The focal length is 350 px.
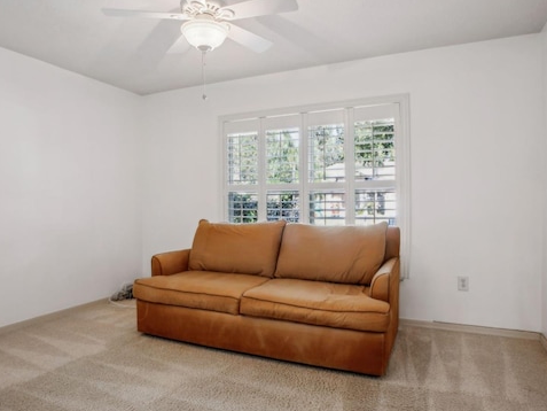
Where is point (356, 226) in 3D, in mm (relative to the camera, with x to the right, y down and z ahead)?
(686, 175, 2861)

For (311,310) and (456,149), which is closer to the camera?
(311,310)

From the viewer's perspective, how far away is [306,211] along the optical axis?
352 cm

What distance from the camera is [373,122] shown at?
3.24 meters

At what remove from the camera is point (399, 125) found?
3.15 metres

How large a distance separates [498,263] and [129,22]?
11.4 feet

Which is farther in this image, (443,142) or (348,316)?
(443,142)

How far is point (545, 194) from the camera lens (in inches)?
104

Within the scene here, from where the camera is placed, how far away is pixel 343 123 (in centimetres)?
335

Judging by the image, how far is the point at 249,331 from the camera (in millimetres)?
2444

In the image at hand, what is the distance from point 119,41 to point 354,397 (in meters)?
3.15

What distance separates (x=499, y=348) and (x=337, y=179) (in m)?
1.88

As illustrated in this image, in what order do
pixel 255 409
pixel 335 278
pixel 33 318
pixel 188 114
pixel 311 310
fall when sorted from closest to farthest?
pixel 255 409
pixel 311 310
pixel 335 278
pixel 33 318
pixel 188 114

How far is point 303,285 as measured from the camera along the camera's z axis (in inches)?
104

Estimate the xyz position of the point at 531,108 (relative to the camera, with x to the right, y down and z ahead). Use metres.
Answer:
(2.07, -0.78, 2.73)

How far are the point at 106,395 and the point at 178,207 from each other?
2464 millimetres

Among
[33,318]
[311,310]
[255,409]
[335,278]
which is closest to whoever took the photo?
[255,409]

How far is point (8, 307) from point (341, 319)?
2881 mm

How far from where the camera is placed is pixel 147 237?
14.6ft

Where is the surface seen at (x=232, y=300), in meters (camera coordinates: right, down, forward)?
(-0.29, 0.68, 2.49)

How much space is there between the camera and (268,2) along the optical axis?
1894 millimetres

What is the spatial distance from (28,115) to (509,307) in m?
4.52

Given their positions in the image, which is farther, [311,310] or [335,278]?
[335,278]
